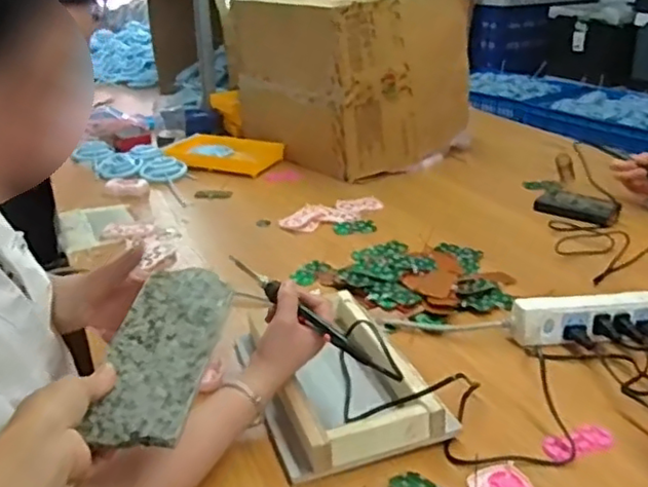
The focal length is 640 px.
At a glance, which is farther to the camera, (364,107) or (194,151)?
(194,151)

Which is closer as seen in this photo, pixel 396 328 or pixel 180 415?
pixel 180 415

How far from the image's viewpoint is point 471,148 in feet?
4.953

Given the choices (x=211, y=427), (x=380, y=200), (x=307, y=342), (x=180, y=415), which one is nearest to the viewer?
(x=180, y=415)

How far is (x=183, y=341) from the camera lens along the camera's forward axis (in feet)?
1.821

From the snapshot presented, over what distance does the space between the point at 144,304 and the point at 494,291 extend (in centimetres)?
53.2

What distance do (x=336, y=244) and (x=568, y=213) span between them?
1.425ft

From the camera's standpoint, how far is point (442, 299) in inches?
34.93

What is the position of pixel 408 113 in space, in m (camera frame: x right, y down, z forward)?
(0.179, -0.278, 1.364)

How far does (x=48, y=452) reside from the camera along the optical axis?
408 mm

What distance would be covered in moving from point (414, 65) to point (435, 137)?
0.595 ft

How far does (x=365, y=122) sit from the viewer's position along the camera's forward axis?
131.2 cm

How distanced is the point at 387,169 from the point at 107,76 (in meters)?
1.548

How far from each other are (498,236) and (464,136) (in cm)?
49.2

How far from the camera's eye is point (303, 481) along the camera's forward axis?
0.619m

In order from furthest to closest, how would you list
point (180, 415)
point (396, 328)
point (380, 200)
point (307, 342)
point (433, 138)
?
point (433, 138), point (380, 200), point (396, 328), point (307, 342), point (180, 415)

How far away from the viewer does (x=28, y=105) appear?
0.475 metres

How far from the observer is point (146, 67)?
2478 millimetres

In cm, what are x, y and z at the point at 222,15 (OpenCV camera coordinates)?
(-27.7, -62.2, 169.6)

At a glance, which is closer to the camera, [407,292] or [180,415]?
[180,415]

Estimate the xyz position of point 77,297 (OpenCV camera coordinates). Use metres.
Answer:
(-0.245, 0.053, 0.633)

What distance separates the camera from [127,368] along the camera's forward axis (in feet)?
1.725

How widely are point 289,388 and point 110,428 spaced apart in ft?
0.714
